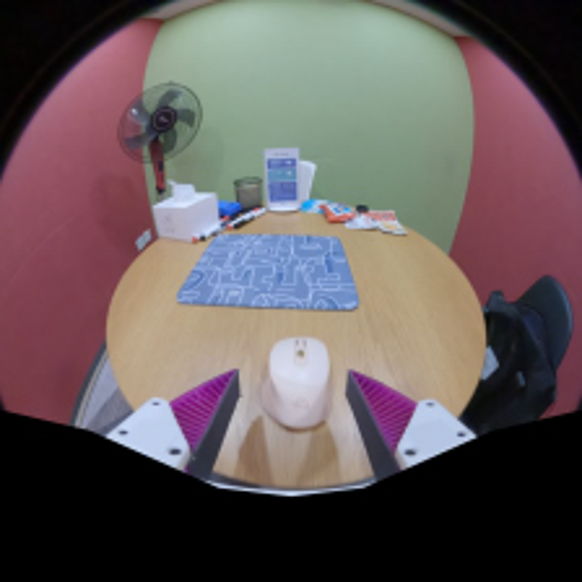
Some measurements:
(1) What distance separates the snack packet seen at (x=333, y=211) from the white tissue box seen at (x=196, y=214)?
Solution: That's roughly 0.374 metres.
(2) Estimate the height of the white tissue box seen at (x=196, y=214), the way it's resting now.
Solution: It's 0.096 metres tall.
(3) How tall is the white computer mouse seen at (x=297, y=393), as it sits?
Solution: I'd say 0.043 metres.
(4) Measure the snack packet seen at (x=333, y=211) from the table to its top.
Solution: I'd say 0.032 metres.
